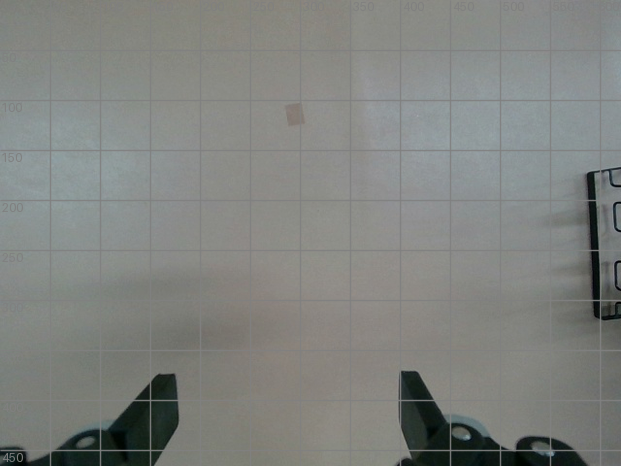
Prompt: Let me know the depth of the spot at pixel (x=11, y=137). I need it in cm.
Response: 53.4 cm

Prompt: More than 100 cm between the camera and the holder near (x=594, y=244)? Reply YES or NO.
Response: NO

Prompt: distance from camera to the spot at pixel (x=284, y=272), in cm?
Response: 56.1 cm

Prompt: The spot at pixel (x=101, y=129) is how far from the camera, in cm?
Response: 53.5 cm

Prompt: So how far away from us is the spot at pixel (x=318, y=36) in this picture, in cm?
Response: 52.5 cm

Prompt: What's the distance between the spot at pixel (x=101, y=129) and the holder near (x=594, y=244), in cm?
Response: 74.6 cm

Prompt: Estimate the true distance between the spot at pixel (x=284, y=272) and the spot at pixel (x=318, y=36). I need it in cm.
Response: 34.0 cm

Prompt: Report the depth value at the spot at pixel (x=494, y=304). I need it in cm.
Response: 57.1 cm

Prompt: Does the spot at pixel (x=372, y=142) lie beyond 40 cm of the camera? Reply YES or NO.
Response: YES

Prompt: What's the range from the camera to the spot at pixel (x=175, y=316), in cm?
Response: 56.5 cm

